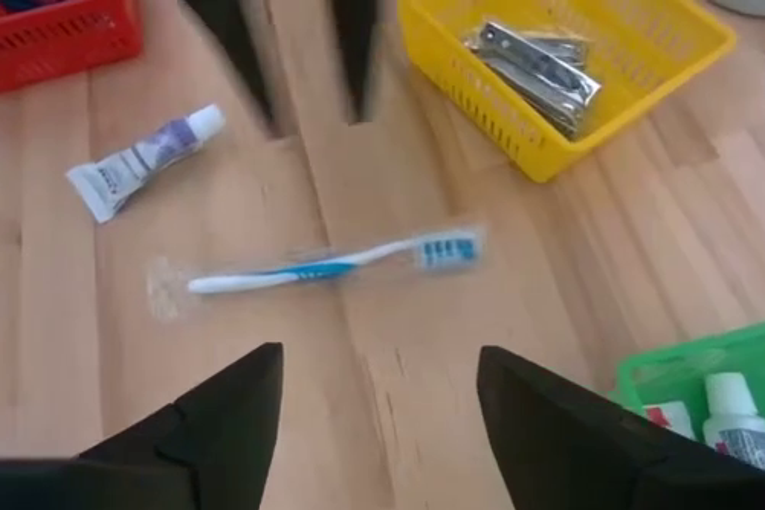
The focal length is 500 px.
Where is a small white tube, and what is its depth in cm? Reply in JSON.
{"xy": [142, 158], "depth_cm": 29.0}
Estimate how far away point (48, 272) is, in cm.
29.3
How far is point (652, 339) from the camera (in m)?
0.249
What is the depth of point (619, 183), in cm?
28.2
